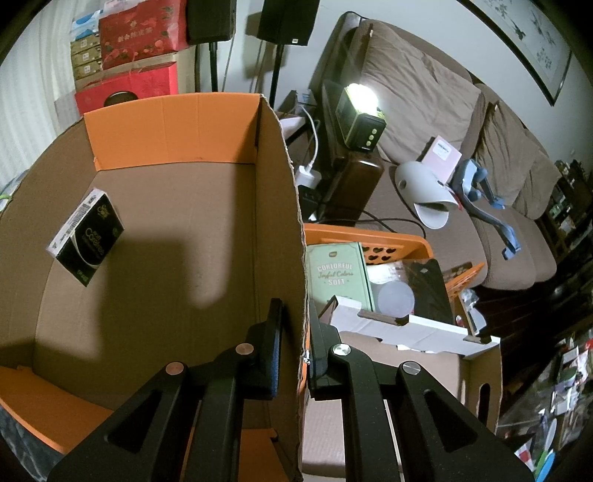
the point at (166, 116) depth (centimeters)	19.7
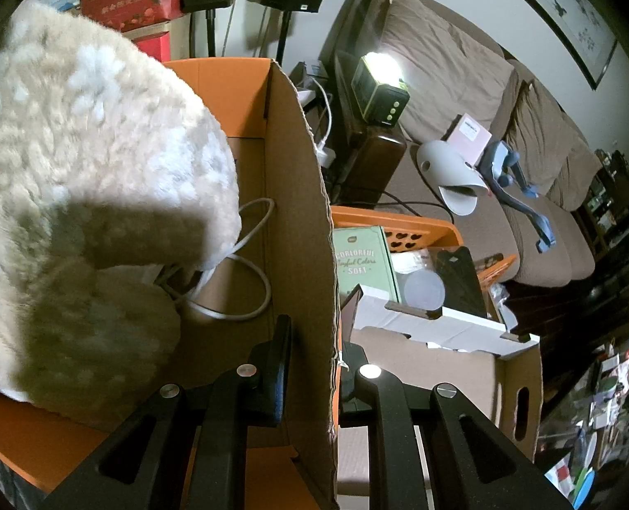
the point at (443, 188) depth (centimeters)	55.4
